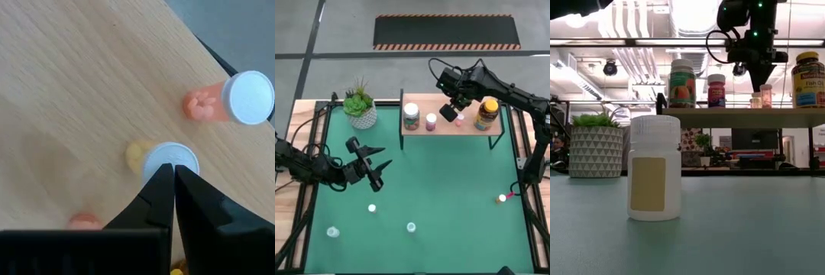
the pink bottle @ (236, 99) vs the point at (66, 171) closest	the pink bottle @ (236, 99)
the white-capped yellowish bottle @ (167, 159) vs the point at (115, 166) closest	the white-capped yellowish bottle @ (167, 159)
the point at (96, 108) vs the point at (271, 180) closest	the point at (96, 108)
